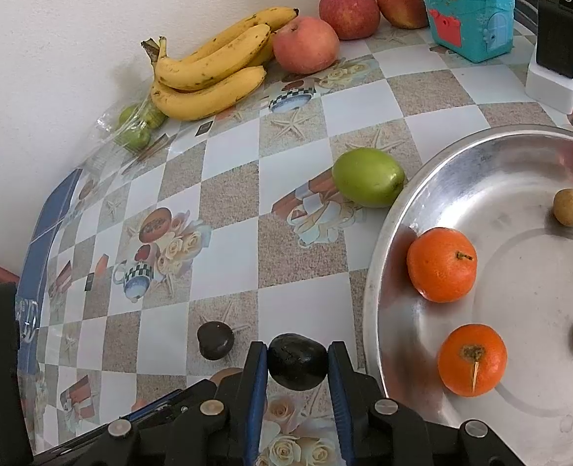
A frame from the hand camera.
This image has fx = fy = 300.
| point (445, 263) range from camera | 0.131 m |
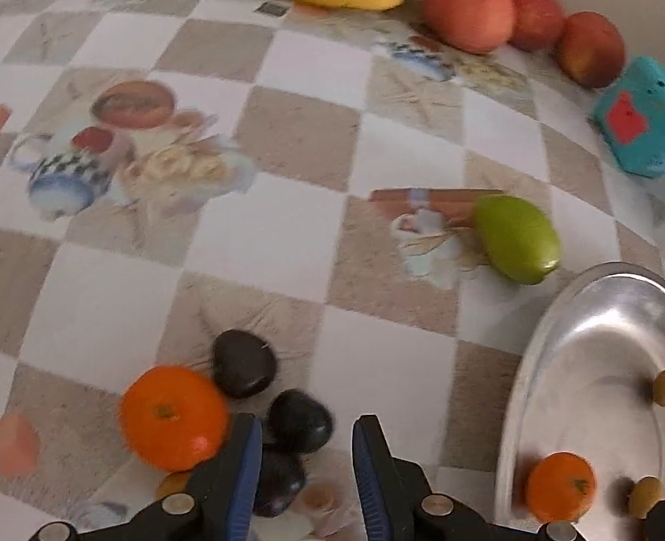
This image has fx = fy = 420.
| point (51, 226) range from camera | 0.172 m |
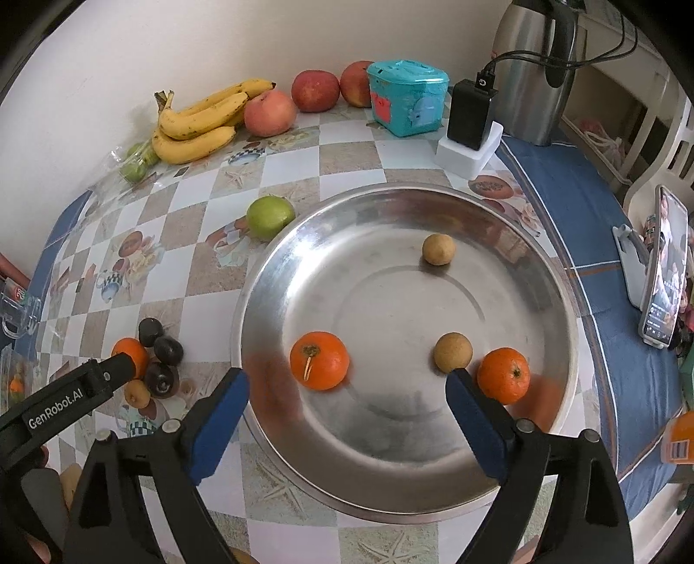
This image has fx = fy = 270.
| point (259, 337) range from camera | 0.169 m |
